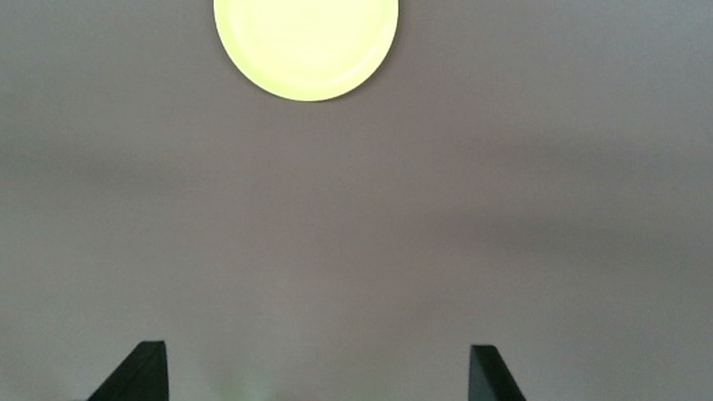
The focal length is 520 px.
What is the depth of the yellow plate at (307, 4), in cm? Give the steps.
Physical size: about 18.6 cm
Edge pixels: (214, 5), (398, 5)
Size in the image = 398 - 214 = 184 px
Distance from the camera = focal length * physical size / size in the image = 520 * 18.6 / 184 = 52.6 cm
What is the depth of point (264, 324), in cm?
64.8
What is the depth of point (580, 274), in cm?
61.5
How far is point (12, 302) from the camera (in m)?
0.648
